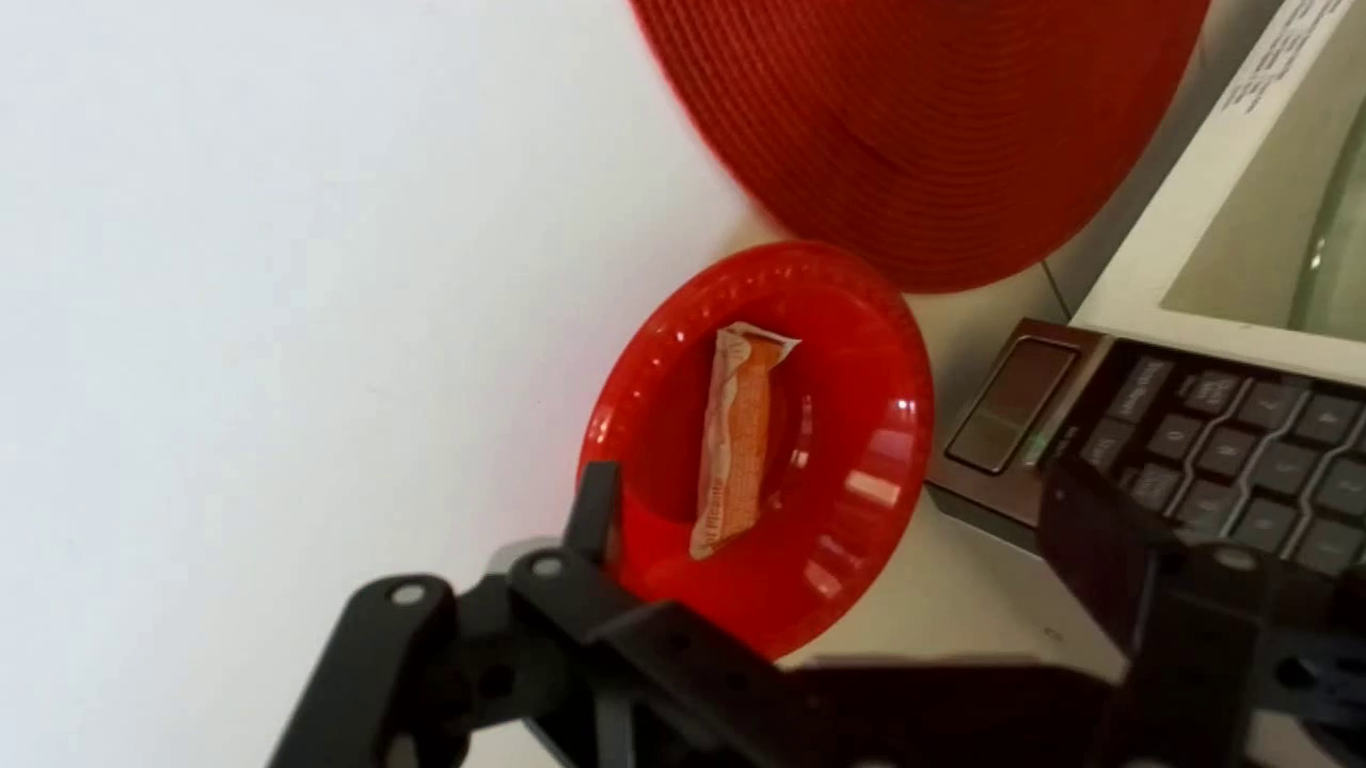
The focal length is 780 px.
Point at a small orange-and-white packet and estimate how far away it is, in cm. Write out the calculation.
Position in the image: (736, 448)
Edge pixels: (707, 557), (759, 329)
Size in the image = sqrt((759 - 707)^2 + (557 - 329)^2) = 234 px
Real size ≈ 8.8 cm
Distance from the camera = focal length * real size / size in the image = 780 * 8.8 / 234 = 29.3 cm
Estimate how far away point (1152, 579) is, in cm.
12.0
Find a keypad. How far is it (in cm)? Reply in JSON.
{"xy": [1227, 428], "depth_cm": 26.6}
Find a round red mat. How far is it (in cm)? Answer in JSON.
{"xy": [940, 116], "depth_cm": 31.4}
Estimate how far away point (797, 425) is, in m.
0.306
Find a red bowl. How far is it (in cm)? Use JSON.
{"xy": [842, 458], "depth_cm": 30.3}
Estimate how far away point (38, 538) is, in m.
0.191
